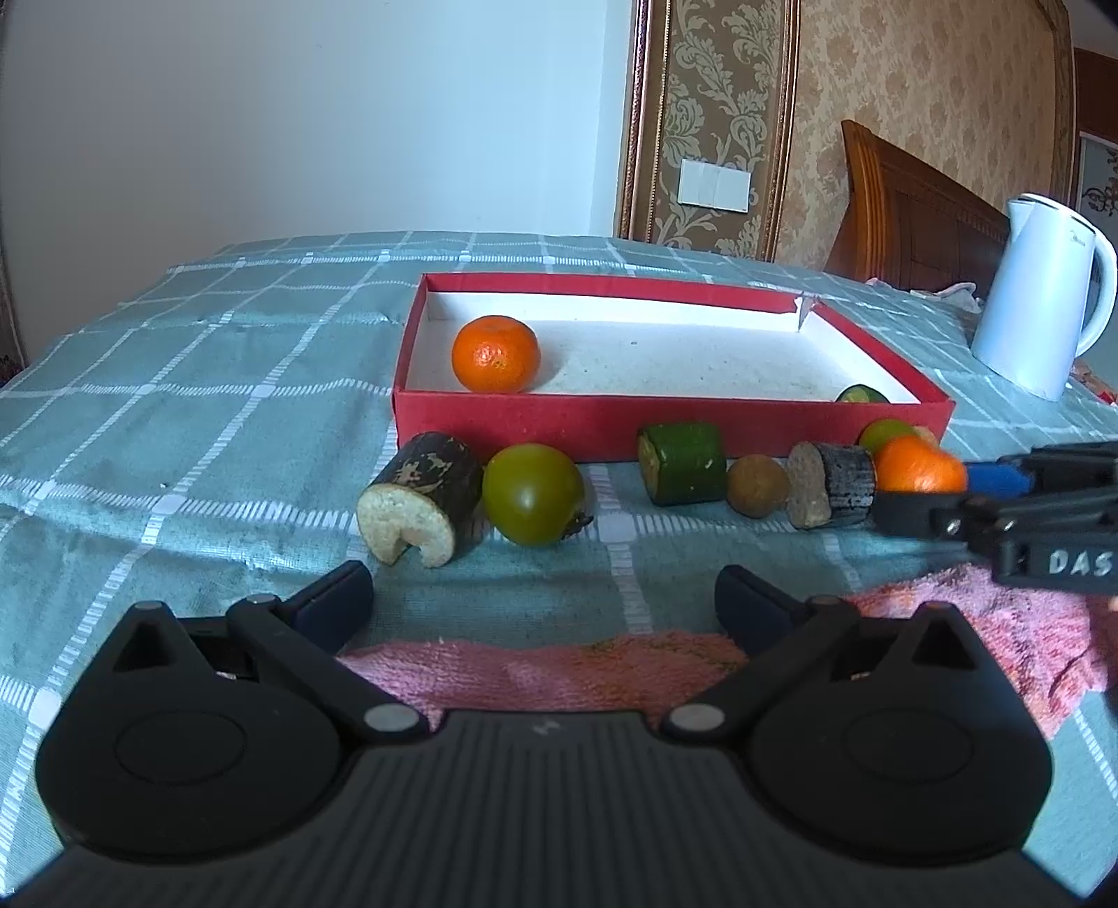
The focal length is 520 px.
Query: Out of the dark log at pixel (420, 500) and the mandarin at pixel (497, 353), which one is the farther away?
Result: The mandarin
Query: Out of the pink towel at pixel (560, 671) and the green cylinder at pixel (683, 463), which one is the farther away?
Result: The green cylinder
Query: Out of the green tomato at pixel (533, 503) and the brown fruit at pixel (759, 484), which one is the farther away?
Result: The brown fruit
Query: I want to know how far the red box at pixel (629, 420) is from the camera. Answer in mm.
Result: 208 millimeters
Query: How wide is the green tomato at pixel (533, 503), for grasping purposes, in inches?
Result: 1.3 inches
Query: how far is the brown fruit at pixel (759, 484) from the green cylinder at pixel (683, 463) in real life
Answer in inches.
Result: 1.3 inches
